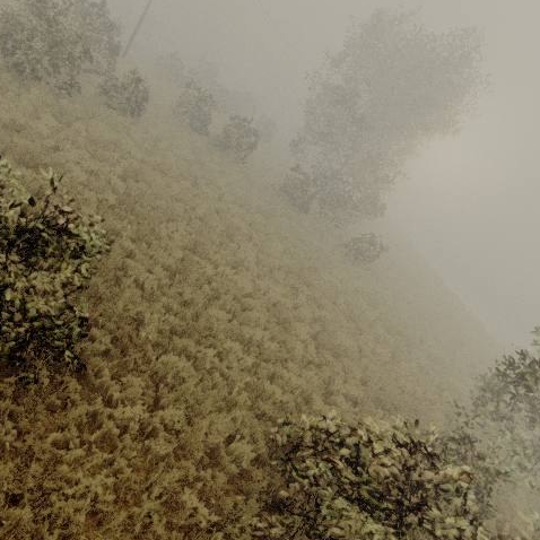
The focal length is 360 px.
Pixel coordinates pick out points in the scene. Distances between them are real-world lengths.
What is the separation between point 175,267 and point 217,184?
359 inches

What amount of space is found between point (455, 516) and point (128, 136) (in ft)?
57.8

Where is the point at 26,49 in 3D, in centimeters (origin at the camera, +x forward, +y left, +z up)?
(1215, 865, 784)

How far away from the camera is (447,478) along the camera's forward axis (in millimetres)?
4972

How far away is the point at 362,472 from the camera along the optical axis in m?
5.11

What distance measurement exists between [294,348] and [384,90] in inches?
865

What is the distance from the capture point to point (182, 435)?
599 cm

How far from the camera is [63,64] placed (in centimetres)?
1456

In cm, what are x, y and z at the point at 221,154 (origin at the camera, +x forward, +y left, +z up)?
(2391, 327, 775)

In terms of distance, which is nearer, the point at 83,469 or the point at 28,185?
the point at 83,469

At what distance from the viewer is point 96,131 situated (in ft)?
42.5

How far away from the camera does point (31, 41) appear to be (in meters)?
12.9

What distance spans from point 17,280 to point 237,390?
213 inches

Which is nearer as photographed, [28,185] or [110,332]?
[110,332]

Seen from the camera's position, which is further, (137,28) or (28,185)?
(137,28)

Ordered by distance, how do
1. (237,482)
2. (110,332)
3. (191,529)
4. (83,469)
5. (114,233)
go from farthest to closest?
(114,233) > (110,332) > (237,482) > (191,529) > (83,469)

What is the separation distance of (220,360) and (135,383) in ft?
9.19

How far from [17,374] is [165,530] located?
10.5 feet

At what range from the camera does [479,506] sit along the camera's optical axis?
8527mm

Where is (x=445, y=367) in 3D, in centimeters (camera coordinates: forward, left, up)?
(1873, -866, -485)

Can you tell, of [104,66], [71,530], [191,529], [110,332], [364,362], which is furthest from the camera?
[104,66]

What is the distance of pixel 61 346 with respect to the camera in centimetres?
486

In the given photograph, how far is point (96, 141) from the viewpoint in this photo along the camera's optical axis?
12942mm
